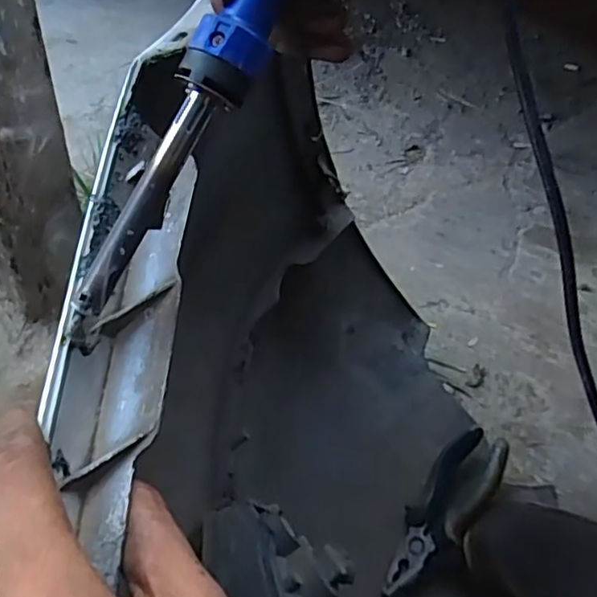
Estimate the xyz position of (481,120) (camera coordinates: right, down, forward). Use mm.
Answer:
(299, -300, 1053)

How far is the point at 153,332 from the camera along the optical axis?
225mm

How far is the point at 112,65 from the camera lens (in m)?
1.019

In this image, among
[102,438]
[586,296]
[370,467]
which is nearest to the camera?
[102,438]

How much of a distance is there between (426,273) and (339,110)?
1.290 feet

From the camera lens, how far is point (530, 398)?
718 mm

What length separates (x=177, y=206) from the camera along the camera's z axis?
24.1 cm

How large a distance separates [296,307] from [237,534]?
0.794 feet

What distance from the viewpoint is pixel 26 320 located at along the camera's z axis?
2.310 ft

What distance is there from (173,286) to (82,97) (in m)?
0.860

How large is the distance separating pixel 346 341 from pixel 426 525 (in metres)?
0.169

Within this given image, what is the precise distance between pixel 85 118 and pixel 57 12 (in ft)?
1.477

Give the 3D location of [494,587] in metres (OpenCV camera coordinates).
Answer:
(0.148, 0.220, 0.579)

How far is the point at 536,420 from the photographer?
0.705 m

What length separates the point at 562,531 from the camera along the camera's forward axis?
59.6cm

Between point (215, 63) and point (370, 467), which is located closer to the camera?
point (215, 63)

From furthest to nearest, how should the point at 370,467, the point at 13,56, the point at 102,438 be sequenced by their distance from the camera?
the point at 370,467, the point at 13,56, the point at 102,438

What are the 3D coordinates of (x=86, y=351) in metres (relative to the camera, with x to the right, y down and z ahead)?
(-0.076, 0.018, 0.219)

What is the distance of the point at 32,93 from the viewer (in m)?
0.532

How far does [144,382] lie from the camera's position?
0.219 meters

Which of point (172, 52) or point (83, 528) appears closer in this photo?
point (83, 528)

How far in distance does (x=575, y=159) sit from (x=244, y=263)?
0.689 metres

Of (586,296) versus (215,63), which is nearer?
(215,63)
